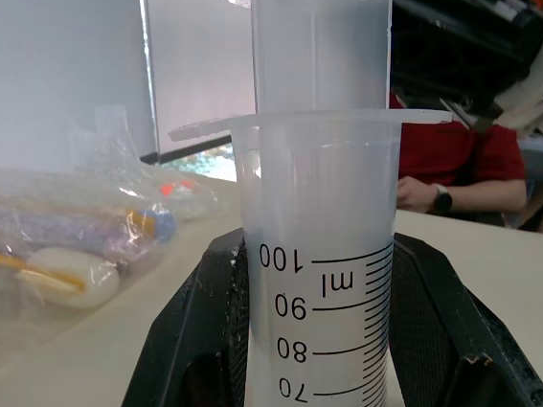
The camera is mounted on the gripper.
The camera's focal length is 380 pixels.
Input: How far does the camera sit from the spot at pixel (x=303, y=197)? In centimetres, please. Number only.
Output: 7.5
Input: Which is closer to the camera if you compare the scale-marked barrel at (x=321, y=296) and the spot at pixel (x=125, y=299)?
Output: scale-marked barrel at (x=321, y=296)
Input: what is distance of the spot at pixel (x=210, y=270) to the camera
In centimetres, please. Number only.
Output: 7.4
